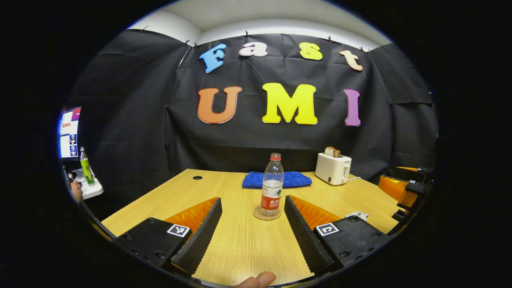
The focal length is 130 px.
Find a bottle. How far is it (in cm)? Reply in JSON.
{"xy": [274, 174], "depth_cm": 33.0}
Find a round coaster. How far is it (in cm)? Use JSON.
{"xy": [257, 213], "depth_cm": 35.3}
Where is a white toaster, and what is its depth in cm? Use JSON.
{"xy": [333, 167], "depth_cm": 53.8}
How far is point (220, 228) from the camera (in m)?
0.269
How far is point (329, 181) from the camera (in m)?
0.557
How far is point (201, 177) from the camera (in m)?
0.632
